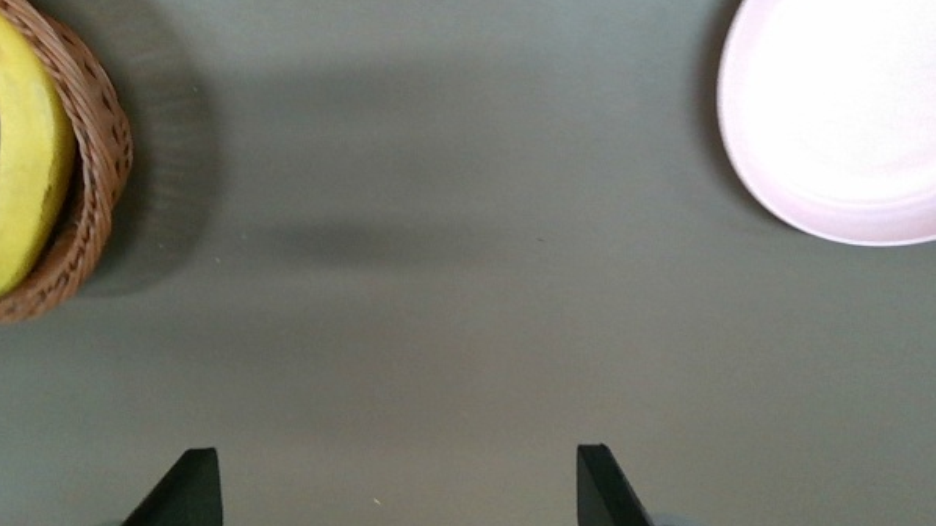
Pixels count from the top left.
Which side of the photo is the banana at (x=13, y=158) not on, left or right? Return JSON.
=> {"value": "right"}
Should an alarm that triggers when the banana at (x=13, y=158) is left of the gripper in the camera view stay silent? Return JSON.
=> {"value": "no"}
